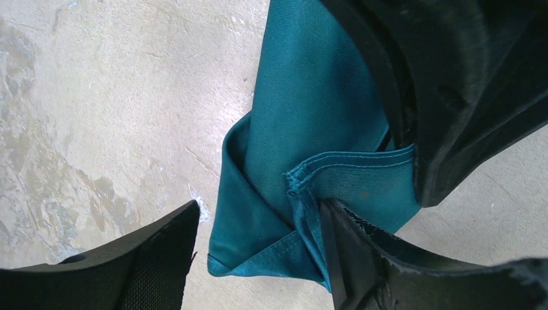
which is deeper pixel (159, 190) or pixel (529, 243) pixel (159, 190)
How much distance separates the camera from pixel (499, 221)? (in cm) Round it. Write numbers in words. fifteen centimetres
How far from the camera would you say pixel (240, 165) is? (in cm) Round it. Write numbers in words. sixteen centimetres
